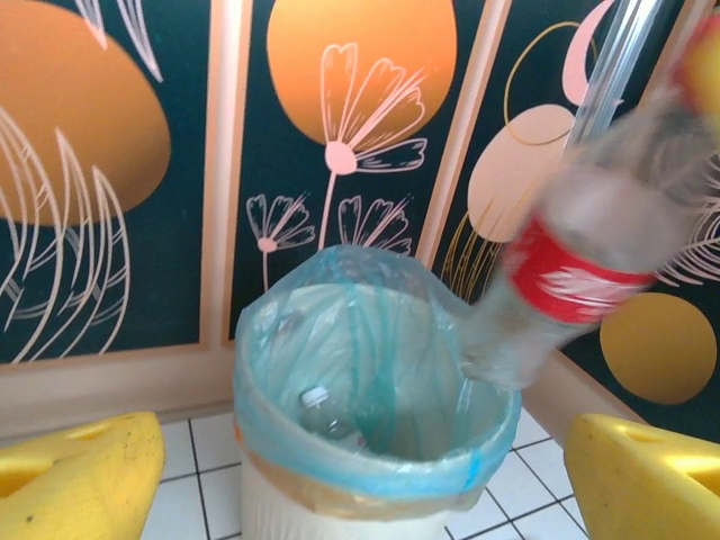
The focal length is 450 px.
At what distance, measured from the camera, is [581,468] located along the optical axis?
0.291 feet

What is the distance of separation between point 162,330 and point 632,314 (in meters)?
0.742

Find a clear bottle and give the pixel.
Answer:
[569,281]

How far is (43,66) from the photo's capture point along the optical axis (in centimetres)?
43.6

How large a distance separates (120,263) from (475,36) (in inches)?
22.16

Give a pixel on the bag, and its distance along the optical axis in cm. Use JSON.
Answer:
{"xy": [336, 338], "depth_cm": 56.1}

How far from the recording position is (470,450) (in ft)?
1.120

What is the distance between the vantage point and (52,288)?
0.544 m

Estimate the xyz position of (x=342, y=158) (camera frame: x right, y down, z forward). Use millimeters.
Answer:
(-21, -159, 620)

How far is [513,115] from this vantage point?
70.4 centimetres

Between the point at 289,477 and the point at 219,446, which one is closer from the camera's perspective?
the point at 289,477

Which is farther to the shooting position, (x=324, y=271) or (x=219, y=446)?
(x=219, y=446)

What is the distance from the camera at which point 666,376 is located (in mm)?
686

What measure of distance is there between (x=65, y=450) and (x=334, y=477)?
280 millimetres

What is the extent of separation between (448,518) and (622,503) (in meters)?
0.367

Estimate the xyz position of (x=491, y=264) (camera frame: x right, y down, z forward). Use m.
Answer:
(0.258, -0.015, 0.863)

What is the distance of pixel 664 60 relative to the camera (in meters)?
0.699

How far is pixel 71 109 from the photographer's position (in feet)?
1.518

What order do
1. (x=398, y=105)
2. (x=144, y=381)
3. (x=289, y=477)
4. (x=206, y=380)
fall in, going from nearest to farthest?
(x=289, y=477) → (x=398, y=105) → (x=144, y=381) → (x=206, y=380)
